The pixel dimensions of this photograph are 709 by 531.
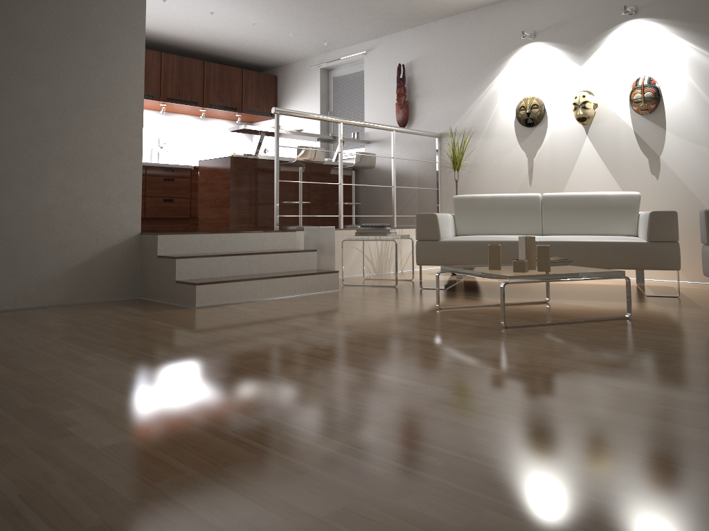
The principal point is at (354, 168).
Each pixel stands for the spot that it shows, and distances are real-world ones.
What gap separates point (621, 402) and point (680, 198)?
3.83m

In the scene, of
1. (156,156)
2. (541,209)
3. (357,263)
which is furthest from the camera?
(156,156)

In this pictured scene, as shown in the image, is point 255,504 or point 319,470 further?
point 319,470

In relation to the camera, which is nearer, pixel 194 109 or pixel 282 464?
pixel 282 464

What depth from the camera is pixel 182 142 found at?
852cm

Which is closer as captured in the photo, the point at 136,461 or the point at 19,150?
the point at 136,461

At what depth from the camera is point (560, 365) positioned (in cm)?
219

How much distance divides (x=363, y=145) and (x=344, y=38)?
1.38 metres

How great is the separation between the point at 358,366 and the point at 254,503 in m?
1.08

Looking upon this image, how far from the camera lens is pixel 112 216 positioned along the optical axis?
412 cm

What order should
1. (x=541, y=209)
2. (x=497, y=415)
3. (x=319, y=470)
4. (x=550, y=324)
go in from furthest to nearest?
(x=541, y=209)
(x=550, y=324)
(x=497, y=415)
(x=319, y=470)

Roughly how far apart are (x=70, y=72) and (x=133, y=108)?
47cm

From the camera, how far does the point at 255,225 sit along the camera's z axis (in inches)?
256

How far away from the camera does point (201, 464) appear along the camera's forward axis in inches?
51.7

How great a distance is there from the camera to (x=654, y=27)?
5.24 m

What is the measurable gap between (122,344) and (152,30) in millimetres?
5404

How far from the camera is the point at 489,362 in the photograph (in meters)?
2.23

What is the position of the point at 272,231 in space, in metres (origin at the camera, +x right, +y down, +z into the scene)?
(-0.64, 0.49, 4.76)

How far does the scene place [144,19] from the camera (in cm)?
438

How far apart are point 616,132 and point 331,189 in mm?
3284

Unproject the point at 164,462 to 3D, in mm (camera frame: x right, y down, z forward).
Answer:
(-417, 645, 1329)

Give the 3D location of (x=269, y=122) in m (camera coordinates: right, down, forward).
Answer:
(-1.27, -0.70, 9.08)

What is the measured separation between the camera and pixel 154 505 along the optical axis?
3.69 ft
